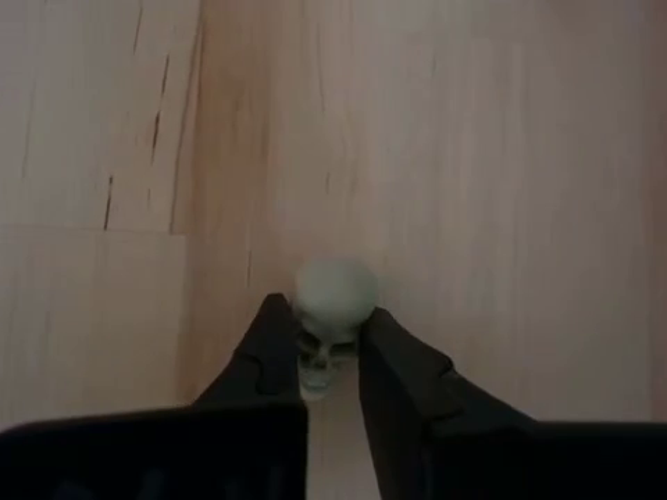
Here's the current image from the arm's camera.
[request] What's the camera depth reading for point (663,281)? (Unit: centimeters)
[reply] 12.5 centimetres.
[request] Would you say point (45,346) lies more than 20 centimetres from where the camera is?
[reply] No.
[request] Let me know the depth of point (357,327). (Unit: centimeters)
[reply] 10.2 centimetres.
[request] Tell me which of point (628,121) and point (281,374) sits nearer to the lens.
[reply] Point (281,374).
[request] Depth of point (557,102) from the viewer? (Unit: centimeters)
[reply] 12.7 centimetres.
